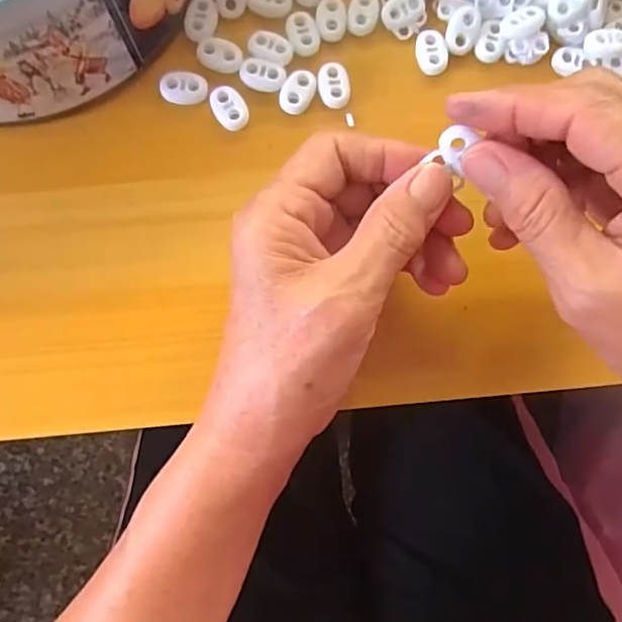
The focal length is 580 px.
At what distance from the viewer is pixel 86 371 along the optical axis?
0.266m

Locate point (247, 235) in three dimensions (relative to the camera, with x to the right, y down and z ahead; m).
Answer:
(-0.023, -0.027, 0.210)

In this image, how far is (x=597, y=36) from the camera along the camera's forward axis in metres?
0.279

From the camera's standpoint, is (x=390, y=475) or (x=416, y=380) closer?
(x=416, y=380)

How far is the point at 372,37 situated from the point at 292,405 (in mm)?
194

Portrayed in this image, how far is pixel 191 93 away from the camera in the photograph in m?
0.277

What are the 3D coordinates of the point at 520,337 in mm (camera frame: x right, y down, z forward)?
(98, 12, 271)

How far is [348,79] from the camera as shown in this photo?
0.281 m

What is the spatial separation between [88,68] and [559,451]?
0.498 m

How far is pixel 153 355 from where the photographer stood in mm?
273

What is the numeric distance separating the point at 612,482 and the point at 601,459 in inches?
0.77

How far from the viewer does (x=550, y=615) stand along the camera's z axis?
39.0cm

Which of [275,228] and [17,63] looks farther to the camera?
[17,63]

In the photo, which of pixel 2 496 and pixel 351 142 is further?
pixel 2 496

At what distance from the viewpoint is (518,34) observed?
0.280 metres

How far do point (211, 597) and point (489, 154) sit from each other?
0.658 feet

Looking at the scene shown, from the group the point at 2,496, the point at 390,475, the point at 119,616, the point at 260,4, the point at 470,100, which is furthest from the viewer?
the point at 2,496

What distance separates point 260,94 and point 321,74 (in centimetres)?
3.2

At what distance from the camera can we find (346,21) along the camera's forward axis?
28.4 cm

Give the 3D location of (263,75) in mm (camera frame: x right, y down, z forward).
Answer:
(-23, -115, 279)

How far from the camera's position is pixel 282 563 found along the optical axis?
1.334 ft

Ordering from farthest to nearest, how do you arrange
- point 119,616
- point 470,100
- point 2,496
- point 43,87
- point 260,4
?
point 2,496 > point 260,4 > point 43,87 > point 119,616 > point 470,100

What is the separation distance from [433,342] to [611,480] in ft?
1.079
